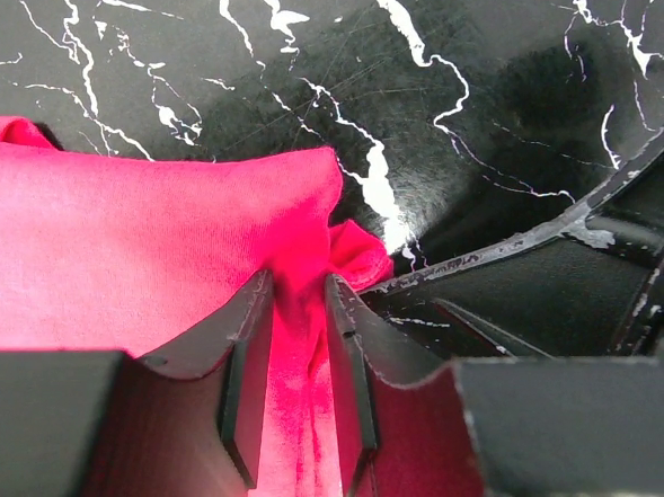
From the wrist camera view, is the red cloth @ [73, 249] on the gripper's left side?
Yes
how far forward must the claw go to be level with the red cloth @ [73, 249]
0.008 m
